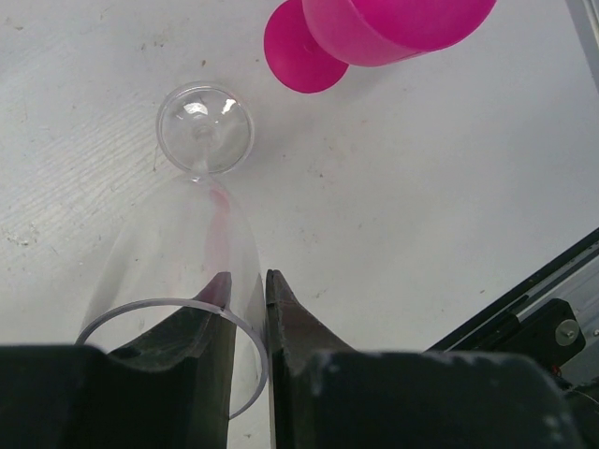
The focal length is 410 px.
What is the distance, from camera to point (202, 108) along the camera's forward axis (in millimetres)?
316

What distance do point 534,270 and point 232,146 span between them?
332 mm

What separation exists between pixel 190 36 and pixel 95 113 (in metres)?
0.093

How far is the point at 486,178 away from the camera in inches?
15.63

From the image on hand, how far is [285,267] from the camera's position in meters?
0.359

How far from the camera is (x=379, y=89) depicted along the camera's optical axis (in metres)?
0.353

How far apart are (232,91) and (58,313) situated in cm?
23.0

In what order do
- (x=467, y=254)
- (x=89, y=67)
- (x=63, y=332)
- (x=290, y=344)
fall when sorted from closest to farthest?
(x=290, y=344)
(x=89, y=67)
(x=63, y=332)
(x=467, y=254)

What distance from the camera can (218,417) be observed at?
9.3 centimetres

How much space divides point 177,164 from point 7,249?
0.148 m

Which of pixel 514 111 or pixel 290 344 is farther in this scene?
pixel 514 111

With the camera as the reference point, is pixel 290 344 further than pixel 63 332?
No

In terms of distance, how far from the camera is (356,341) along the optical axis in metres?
0.392

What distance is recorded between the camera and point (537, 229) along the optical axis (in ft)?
1.390

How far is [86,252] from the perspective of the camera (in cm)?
31.1

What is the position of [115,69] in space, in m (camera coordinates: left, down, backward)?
(0.138, -0.117, -0.294)

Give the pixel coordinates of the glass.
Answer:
(181, 238)

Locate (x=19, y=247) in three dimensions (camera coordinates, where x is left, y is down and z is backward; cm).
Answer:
(21.9, 1.8, -29.7)
